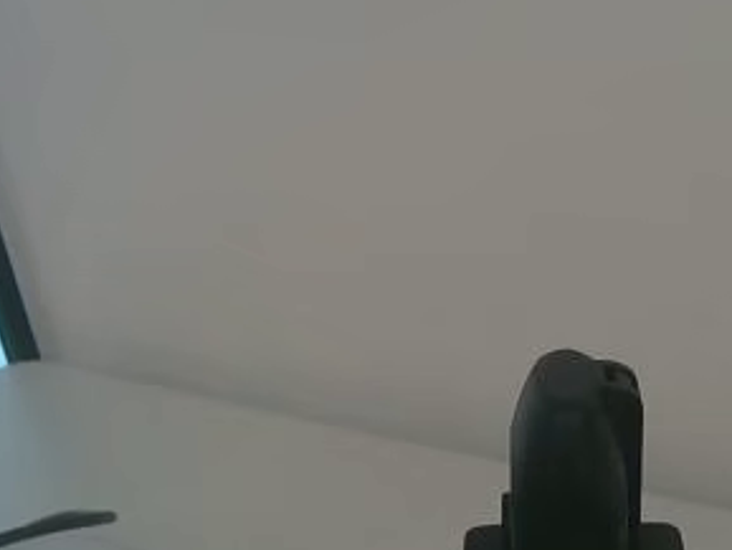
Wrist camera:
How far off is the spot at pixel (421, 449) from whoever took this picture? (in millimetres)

509

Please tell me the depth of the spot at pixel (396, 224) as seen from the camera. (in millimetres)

499

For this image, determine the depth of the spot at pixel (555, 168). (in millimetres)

429

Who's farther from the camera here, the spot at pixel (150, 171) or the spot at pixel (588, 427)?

spot at pixel (150, 171)

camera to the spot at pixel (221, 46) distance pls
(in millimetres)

537

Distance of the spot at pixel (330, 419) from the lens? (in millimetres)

575

